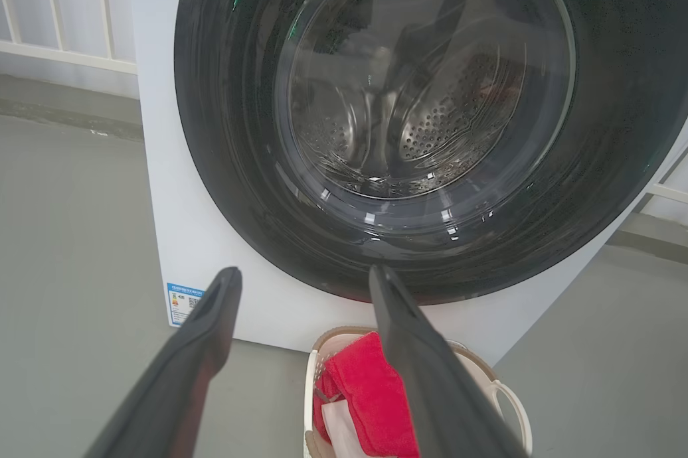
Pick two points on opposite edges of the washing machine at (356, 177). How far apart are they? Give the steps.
True size ≈ 57.1 cm
Edges: (149, 177), (657, 177)
Size in pixels = 657 − 149 = 508 px
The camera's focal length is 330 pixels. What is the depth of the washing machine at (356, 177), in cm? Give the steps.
Distance = focal length × true size ÷ size in pixels = 330 × 57.1 ÷ 508 = 37.1 cm
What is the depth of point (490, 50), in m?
0.320
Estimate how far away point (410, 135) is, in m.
0.401
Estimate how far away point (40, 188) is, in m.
0.914
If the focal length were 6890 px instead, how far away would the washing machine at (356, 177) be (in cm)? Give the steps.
Distance = focal length × true size ÷ size in pixels = 6890 × 57.1 ÷ 508 = 774.4 cm
